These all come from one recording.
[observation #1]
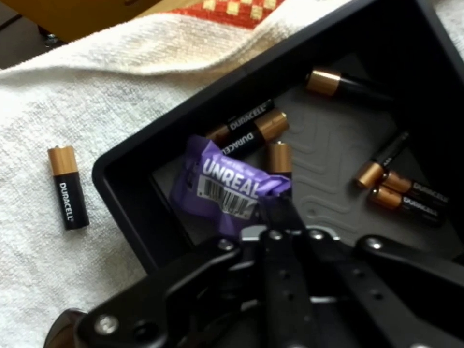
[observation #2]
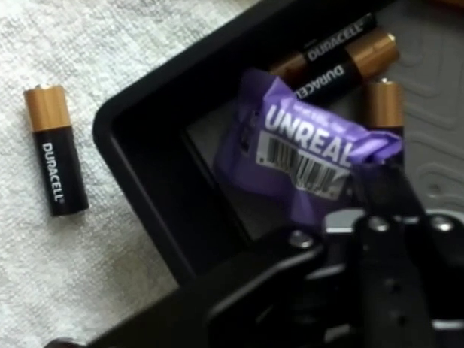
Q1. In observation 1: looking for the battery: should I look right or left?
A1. Left

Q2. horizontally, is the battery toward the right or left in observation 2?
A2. Left

